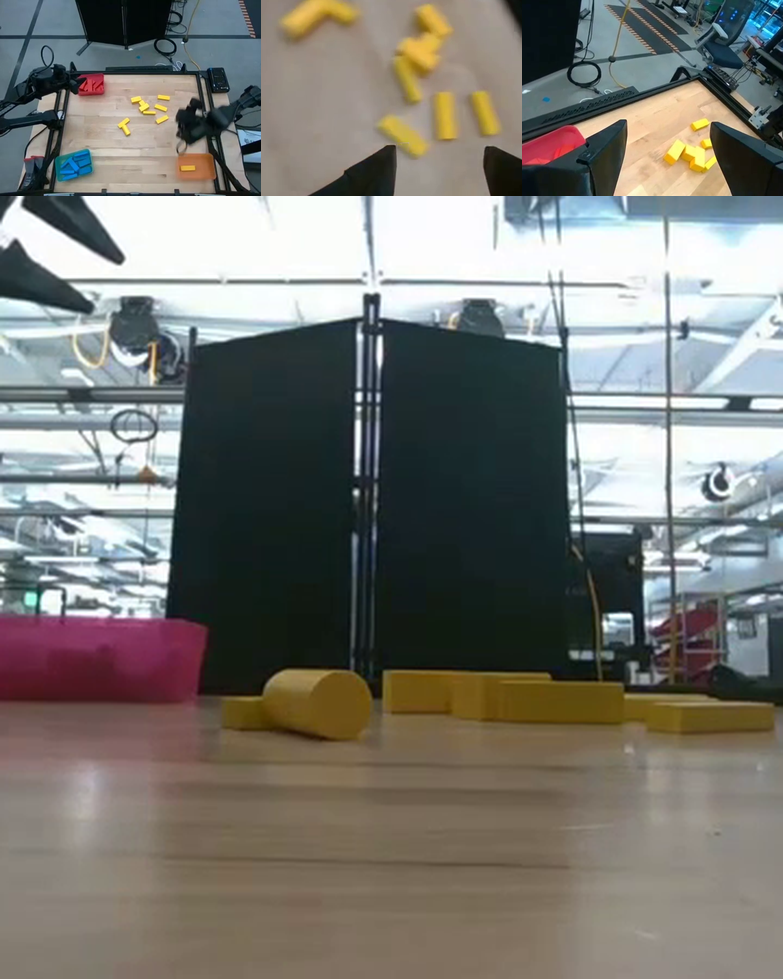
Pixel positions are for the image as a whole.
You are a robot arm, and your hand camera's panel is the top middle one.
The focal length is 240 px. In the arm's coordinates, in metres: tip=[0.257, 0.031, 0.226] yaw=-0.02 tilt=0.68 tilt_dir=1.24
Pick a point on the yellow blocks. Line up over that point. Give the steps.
Yellow blocks: pixel (444, 114)
Spot straight below the gripper: (385, 172)
Offset right in the picture: about 0.087 m
Offset up in the picture: about 0.091 m
Picture right, in the arm's axes = (cos(yaw), sin(yaw)) = (cos(-0.02), sin(-0.02)) = (1.000, -0.020)
Picture up, in the arm's axes = (-sin(yaw), cos(yaw)) = (0.020, 1.000)
Move = offset right * picture right + offset up * picture up = 0.087 * (1.000, -0.020) + 0.091 * (0.020, 1.000) = (0.089, 0.089) m
New position = tip + move = (0.257, 0.031) + (0.089, 0.089) = (0.346, 0.120) m
Length of the move = sqrt(0.089^2 + 0.089^2) = 0.126 m
Lined up already (within 0.02 m)? 0.126 >= 0.02, so no
